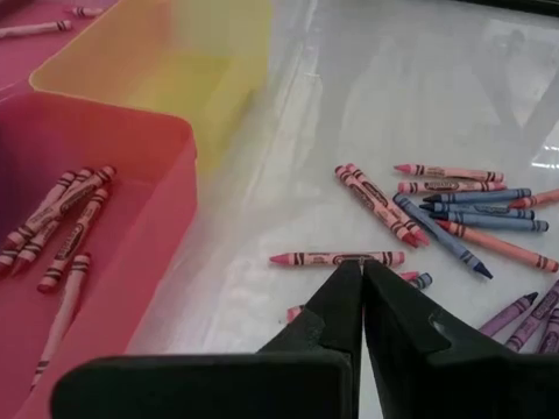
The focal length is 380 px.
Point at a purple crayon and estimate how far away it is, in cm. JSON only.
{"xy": [523, 333], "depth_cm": 23.9}
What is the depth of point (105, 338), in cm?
18.4
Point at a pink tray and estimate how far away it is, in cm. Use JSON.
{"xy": [44, 134], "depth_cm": 25.8}
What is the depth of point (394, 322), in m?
0.072
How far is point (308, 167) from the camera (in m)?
0.322
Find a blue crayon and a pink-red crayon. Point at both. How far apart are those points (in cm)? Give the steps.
Blue crayon: pixel (414, 211), depth ≈ 29.1 cm
Pink-red crayon: pixel (557, 196), depth ≈ 32.0 cm
Offset across the image ≈ 13.1 cm
Depth offset = 32.0 - 29.1 = 2.9 cm
Total distance = √(offset across the image² + depth offset²) = √(13.1² + 2.9²) = 13.4 cm
